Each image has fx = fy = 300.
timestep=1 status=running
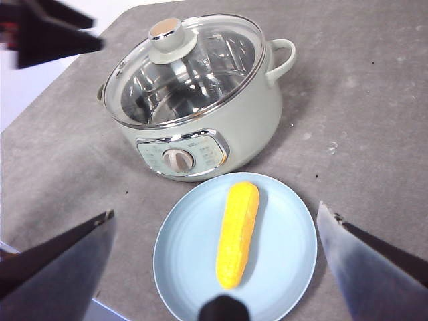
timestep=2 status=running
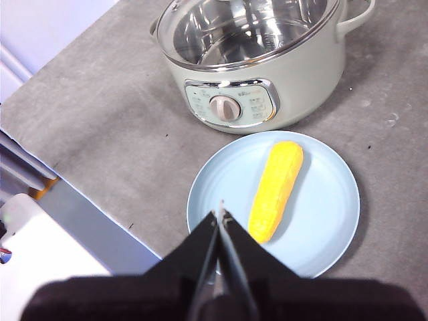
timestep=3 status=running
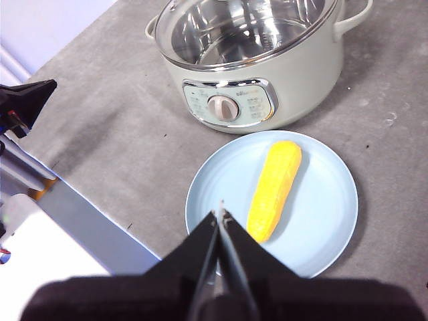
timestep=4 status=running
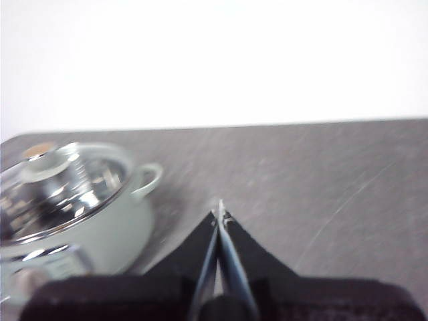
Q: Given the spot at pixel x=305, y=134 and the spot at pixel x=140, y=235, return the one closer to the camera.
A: spot at pixel x=140, y=235
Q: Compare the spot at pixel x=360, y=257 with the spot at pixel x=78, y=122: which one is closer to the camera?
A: spot at pixel x=360, y=257
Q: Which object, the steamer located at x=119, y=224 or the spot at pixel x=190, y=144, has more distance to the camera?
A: spot at pixel x=190, y=144
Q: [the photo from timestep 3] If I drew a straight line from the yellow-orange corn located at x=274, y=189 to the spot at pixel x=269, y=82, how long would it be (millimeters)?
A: 122
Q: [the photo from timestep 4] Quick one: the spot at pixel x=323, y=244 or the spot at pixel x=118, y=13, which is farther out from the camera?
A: spot at pixel x=118, y=13
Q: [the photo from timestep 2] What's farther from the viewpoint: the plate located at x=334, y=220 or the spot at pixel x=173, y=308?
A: plate located at x=334, y=220
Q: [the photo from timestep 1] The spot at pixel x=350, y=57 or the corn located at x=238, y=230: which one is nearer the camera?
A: corn located at x=238, y=230
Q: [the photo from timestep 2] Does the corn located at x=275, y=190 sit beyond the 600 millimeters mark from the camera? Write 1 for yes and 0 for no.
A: 0
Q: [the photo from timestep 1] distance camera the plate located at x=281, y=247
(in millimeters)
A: 356
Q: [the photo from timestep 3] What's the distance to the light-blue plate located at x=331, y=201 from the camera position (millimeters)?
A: 346
